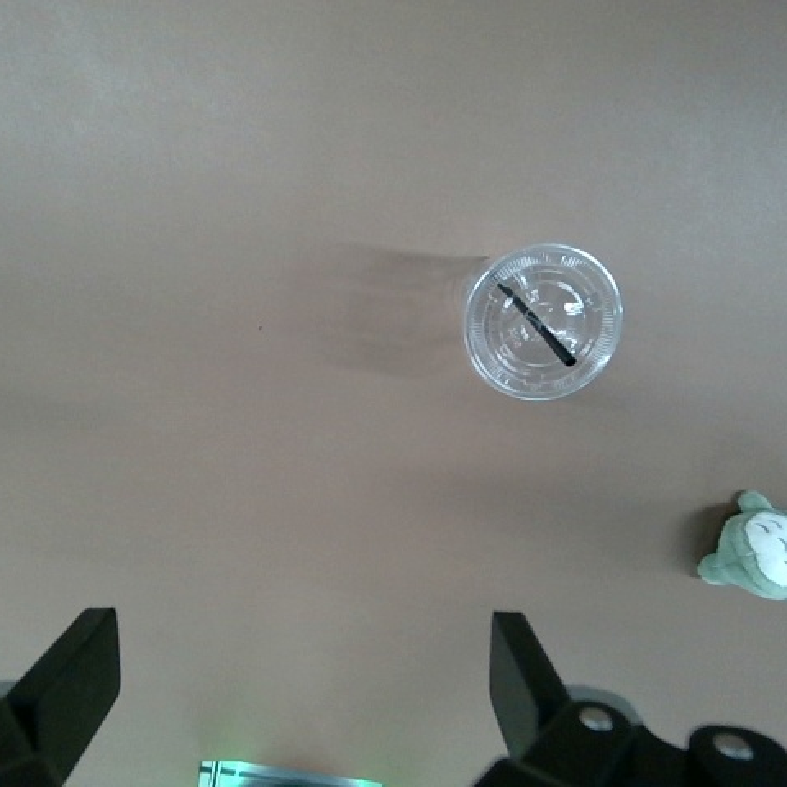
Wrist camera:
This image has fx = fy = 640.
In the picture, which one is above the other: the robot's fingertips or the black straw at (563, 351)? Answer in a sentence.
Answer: The black straw at (563, 351) appears above the robot's fingertips in the picture.
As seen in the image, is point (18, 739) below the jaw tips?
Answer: Yes.
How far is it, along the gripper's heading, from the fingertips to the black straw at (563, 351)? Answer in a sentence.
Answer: The gripper's remaining advance to be level with the black straw at (563, 351) is 20.5 centimetres.
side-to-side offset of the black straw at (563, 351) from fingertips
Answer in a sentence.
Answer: Compared with the fingertips, the black straw at (563, 351) sits off to the side by 13.2 centimetres to the right.
